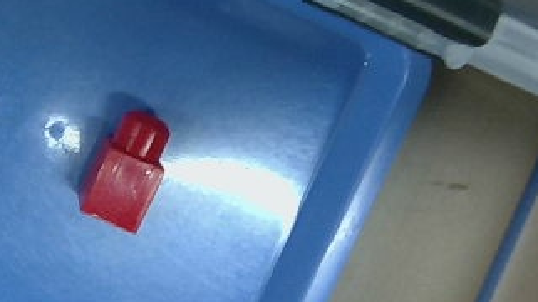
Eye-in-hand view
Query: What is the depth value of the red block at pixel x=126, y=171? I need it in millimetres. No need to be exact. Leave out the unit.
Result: 390
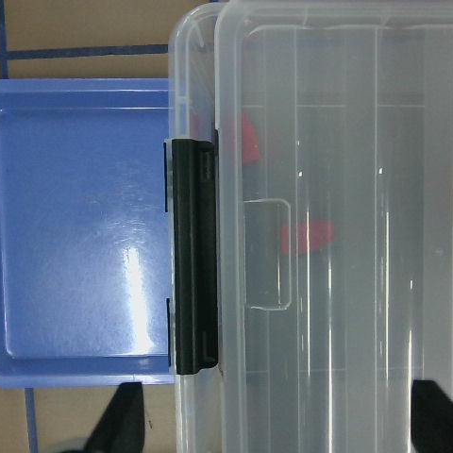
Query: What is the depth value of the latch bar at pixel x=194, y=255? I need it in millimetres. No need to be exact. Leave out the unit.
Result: 331
